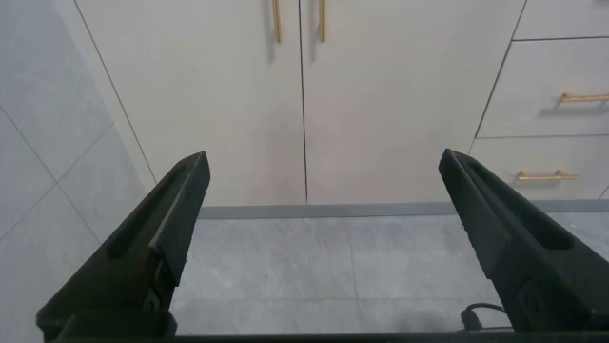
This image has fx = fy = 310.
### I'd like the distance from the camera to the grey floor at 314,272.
85.9 cm.

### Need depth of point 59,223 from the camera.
54.2 cm.

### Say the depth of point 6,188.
44.7 cm.

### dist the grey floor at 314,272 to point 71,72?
72.0 cm.

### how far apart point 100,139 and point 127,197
16.3 cm.

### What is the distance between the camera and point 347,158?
79.0 cm.

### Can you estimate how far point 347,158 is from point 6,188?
65.4 cm.

